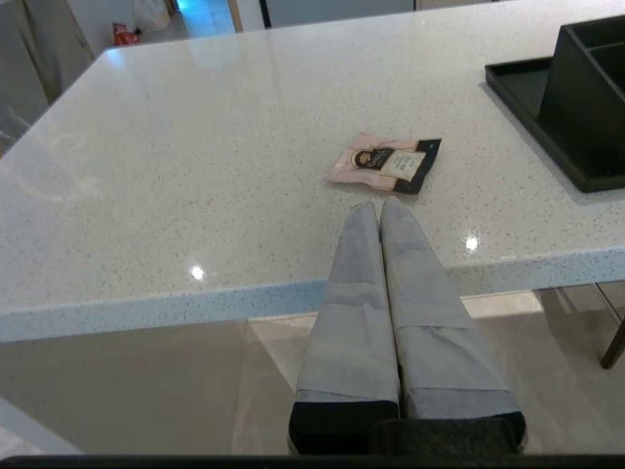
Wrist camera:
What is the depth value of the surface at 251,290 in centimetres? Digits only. 31.9
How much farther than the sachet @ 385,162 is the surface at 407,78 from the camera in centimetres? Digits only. 14.2
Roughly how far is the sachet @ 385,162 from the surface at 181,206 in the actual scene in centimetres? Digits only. 19.4
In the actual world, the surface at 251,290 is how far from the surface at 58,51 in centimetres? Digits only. 123.3
